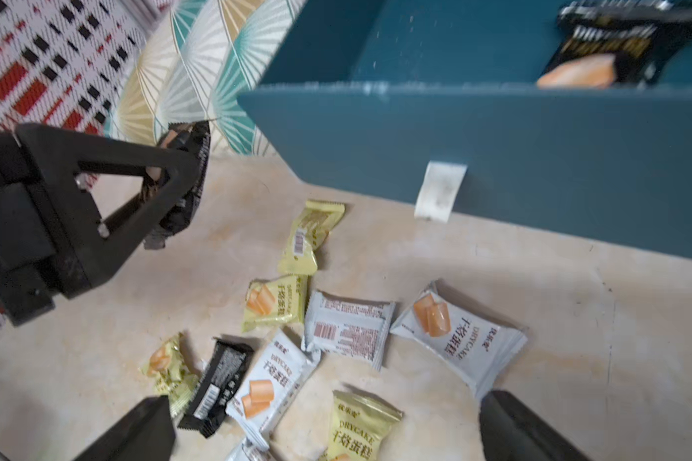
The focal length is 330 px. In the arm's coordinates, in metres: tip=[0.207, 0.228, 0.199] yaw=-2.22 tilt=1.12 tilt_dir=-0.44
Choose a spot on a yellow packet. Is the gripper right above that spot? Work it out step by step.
Yellow packet: at (363, 418)
Going straight down, the gripper lands at: (426, 458)
Gap right in the picture ≈ -0.038 m
Gap up in the picture ≈ 0.022 m
Picture right, in the arm's axes = (cos(yaw), sin(yaw)) = (cos(-2.22), sin(-2.22)) = (-0.605, -0.797)
Picture up, in the arm's axes = (-sin(yaw), cos(yaw)) = (0.797, -0.605)
Move = gap right × picture right + gap up × picture up = -0.038 × (-0.605, -0.797) + 0.022 × (0.797, -0.605) = (0.041, 0.017) m
Target = tip + move = (0.207, 0.228) + (0.041, 0.017) = (0.248, 0.245) m
Distance to move = √(0.041² + 0.017²) = 0.044 m
Lined up (within 0.02 m)? 0.044 ≥ 0.02, so no
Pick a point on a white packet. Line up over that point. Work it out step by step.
White packet: at (284, 367)
Going straight down, the gripper lands at: (426, 458)
Gap right in the picture ≈ -0.110 m
Gap up in the picture ≈ 0.064 m
Picture right, in the arm's axes = (cos(yaw), sin(yaw)) = (cos(-2.22), sin(-2.22)) = (-0.605, -0.797)
Picture up, in the arm's axes = (-sin(yaw), cos(yaw)) = (0.797, -0.605)
Move = gap right × picture right + gap up × picture up = -0.110 × (-0.605, -0.797) + 0.064 × (0.797, -0.605) = (0.118, 0.049) m
Target = tip + move = (0.207, 0.228) + (0.118, 0.049) = (0.325, 0.277) m
Distance to move = √(0.118² + 0.049²) = 0.128 m
Lined up before the move (within 0.02 m)? 0.128 ≥ 0.02, so no
